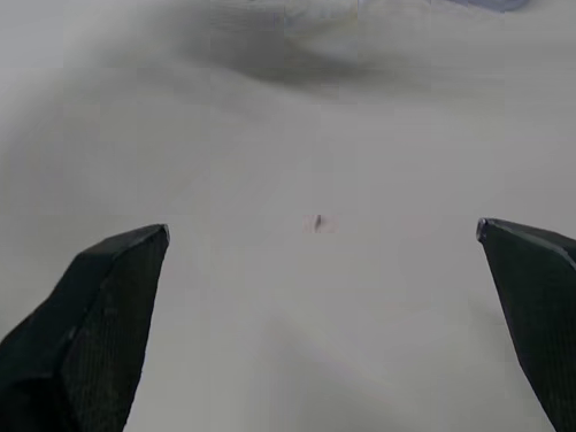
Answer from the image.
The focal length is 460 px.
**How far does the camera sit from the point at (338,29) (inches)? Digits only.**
11.2

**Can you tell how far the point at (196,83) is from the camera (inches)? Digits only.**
11.0

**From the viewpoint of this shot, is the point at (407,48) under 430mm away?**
Yes

